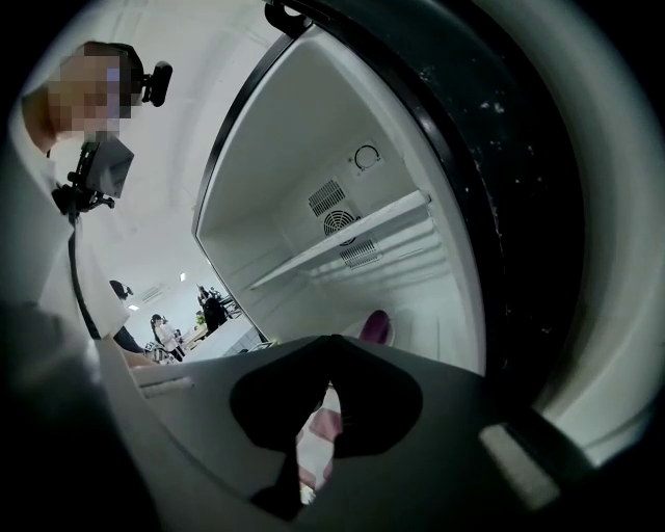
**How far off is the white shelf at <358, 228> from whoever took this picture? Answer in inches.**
6 inches from the camera.

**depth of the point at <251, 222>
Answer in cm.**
Its depth is about 36 centimeters.

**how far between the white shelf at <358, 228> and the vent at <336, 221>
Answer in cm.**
19 centimeters

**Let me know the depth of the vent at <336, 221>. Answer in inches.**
Its depth is about 13 inches.

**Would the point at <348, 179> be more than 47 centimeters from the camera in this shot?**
No

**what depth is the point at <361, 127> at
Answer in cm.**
Roughly 21 centimeters from the viewpoint.

